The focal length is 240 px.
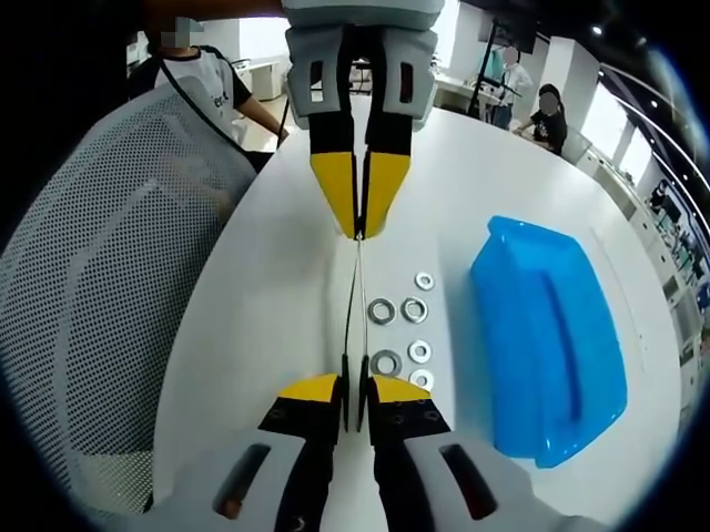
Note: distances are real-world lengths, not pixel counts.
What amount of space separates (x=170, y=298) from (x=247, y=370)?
0.365 feet

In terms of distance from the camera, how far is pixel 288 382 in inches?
4.78

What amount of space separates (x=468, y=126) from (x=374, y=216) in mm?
553

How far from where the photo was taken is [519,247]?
0.163 m

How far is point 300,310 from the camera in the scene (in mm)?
150

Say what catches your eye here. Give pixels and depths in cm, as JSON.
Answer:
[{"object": "tweezers", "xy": [364, 320], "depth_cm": 15.0}, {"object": "container", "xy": [550, 331], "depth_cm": 14.8}, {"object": "washers", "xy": [415, 310], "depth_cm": 15.8}]

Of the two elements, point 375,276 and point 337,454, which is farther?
point 375,276

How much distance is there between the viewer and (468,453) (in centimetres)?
4.5

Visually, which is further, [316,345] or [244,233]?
[244,233]

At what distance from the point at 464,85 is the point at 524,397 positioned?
2.299 meters

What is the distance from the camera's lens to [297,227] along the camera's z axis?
19.5cm

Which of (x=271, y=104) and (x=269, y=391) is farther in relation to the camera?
(x=271, y=104)

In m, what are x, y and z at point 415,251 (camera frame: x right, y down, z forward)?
(0.048, -0.016, 0.191)

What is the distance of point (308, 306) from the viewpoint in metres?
0.153

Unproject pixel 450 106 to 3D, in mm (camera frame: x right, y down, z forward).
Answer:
(973, -1711, 1871)

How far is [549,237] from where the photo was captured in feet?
0.498

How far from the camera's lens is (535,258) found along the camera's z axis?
172 millimetres

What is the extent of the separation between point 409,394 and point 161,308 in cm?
20.0
